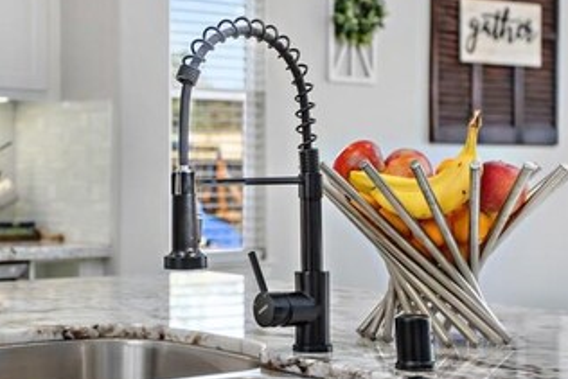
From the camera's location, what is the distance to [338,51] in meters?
5.49

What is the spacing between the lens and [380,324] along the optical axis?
169 cm

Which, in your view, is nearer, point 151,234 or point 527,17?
point 151,234

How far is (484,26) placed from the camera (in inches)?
239

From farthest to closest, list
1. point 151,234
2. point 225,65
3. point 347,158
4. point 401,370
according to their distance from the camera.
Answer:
point 225,65 → point 151,234 → point 347,158 → point 401,370

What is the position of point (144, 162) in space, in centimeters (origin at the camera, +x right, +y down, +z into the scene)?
(-50, -10, 415)

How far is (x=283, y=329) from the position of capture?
182cm

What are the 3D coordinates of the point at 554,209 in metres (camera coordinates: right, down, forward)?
(1.46, 0.11, 6.48)

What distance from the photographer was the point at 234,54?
5142mm

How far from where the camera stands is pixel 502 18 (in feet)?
20.2

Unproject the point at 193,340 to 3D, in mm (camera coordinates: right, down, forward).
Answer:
(-140, 234, 1802)

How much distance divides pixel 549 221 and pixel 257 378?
5106 millimetres

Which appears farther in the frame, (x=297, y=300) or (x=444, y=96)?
(x=444, y=96)

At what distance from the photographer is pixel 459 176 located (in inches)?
64.4

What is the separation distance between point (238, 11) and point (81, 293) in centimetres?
296

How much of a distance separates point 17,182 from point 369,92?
1898 millimetres

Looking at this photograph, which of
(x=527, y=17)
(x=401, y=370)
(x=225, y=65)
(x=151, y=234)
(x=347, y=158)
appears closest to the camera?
(x=401, y=370)

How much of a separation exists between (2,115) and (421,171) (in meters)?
3.15

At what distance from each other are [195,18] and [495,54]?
184 cm

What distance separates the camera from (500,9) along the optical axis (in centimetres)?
615

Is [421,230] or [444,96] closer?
[421,230]

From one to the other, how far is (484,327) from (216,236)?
3466 mm

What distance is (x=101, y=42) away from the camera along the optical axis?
4.12 meters
